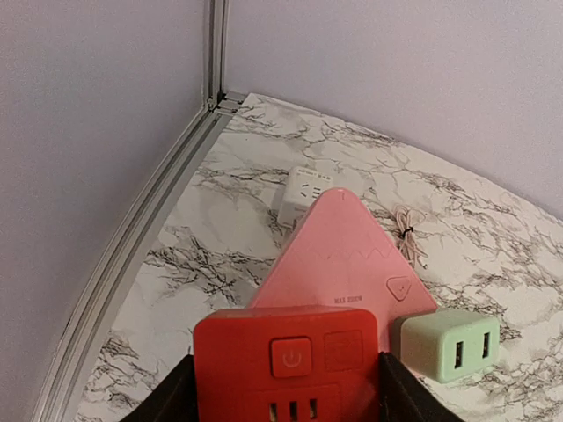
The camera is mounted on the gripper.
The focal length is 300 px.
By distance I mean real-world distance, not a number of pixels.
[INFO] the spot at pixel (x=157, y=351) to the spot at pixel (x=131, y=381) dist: 0.04 metres
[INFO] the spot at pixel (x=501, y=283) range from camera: 0.38 metres
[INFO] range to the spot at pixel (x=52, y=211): 0.24 metres
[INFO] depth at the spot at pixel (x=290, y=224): 0.37 metres
